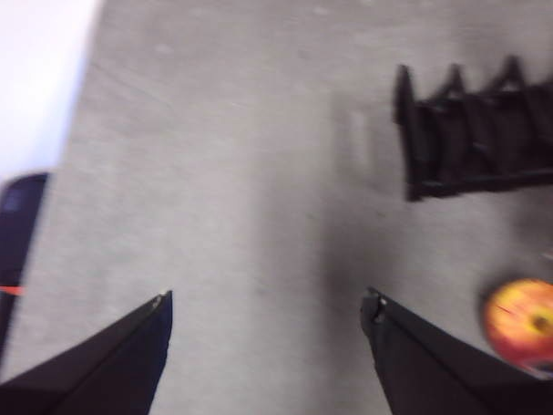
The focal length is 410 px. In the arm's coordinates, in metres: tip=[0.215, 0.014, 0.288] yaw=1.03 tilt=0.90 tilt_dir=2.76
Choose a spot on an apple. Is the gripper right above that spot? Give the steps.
Apple: pixel (521, 321)
Going straight down, the gripper lands at: (333, 405)
Error right in the picture ≈ 0.151 m
Error up in the picture ≈ 0.048 m
Picture right, in the arm's axes = (cos(yaw), sin(yaw)) = (cos(1.03), sin(1.03)) = (0.515, 0.857)
Picture up, in the arm's axes = (-sin(yaw), cos(yaw)) = (-0.857, 0.515)
Move = error right × picture right + error up × picture up = 0.151 × (0.515, 0.857) + 0.048 × (-0.857, 0.515) = (0.037, 0.154) m
Target = tip + move = (0.215, 0.014) + (0.037, 0.154) = (0.252, 0.168) m
Distance to move = √(0.037² + 0.154²) = 0.158 m
Lined up (within 0.02 m)? 0.158 ≥ 0.02, so no
